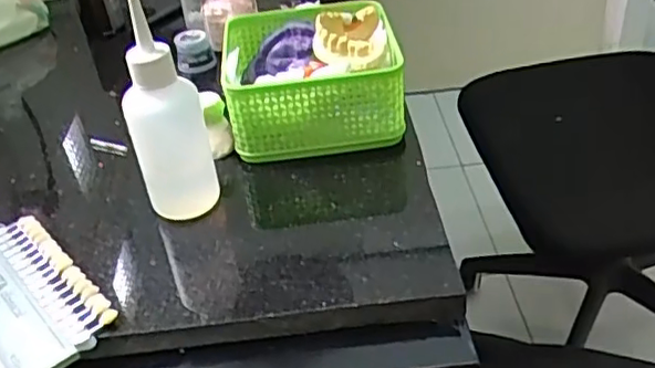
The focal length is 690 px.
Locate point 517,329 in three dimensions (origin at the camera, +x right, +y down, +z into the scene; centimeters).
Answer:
(41.4, 31.9, 150.6)

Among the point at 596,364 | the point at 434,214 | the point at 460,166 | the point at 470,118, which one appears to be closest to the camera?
the point at 434,214

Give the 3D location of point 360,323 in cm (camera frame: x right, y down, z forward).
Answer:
(1.9, 8.2, 40.4)

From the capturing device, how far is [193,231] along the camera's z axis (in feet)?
1.515

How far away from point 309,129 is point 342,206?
0.069 meters

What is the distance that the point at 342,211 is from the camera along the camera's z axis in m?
0.470

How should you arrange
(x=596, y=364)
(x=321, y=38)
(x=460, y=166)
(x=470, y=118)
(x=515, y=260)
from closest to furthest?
(x=321, y=38) < (x=596, y=364) < (x=470, y=118) < (x=515, y=260) < (x=460, y=166)

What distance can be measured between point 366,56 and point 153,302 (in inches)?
9.31

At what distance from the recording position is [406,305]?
1.308 ft

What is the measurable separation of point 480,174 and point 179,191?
1.453m

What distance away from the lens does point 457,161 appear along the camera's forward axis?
194.5 centimetres

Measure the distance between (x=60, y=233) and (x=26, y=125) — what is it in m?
0.435

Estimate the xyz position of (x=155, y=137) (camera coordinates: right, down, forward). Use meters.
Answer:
(-0.109, -0.029, 0.437)

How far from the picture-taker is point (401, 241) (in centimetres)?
43.7

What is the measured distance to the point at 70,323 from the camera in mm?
400

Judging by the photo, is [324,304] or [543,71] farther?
[543,71]

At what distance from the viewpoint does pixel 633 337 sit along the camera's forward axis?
1.469 m

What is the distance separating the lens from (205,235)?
0.456m

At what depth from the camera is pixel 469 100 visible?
4.320 ft

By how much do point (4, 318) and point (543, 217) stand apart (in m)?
1.019

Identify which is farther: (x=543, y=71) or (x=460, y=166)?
(x=460, y=166)

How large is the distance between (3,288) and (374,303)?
0.230 metres

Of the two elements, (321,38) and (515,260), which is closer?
(321,38)
